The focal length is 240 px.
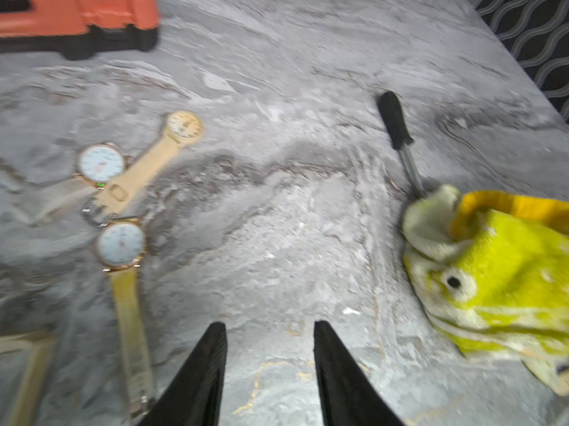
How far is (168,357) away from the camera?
0.159 meters

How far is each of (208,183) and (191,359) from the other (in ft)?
0.507

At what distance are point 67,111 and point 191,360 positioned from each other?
0.752 feet

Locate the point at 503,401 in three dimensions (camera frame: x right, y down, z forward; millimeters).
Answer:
(190, 154, 226)

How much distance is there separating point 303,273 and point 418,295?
0.377 ft

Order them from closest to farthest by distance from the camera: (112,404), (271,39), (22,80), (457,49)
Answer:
(112,404) → (22,80) → (271,39) → (457,49)

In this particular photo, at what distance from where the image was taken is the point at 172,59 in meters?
0.241

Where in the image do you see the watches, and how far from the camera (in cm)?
(121, 243), 16.4 cm

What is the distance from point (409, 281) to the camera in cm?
23.9

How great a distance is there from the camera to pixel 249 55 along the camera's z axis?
0.911ft

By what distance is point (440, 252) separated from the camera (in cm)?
21.8

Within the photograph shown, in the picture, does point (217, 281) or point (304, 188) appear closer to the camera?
point (217, 281)

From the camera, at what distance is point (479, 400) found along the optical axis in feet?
0.718

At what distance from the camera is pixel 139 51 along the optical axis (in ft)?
0.758

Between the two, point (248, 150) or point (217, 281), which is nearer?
point (217, 281)

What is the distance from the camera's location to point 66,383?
0.456 feet

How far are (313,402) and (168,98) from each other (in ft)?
0.894

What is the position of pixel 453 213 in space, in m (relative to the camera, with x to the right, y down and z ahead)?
(0.163, 0.000, 0.239)
